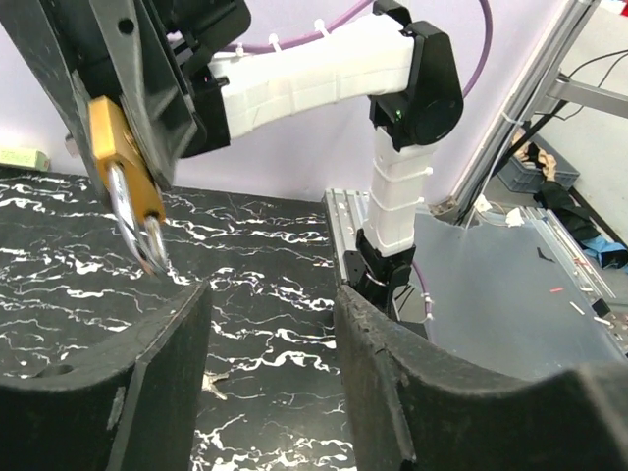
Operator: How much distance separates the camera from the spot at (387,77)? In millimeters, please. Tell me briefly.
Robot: Depth: 393 millimetres.
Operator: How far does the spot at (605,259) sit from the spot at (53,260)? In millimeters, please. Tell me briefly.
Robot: Just about 2573 millimetres.
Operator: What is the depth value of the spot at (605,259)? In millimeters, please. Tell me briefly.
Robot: It's roughly 2334 millimetres from the lens.
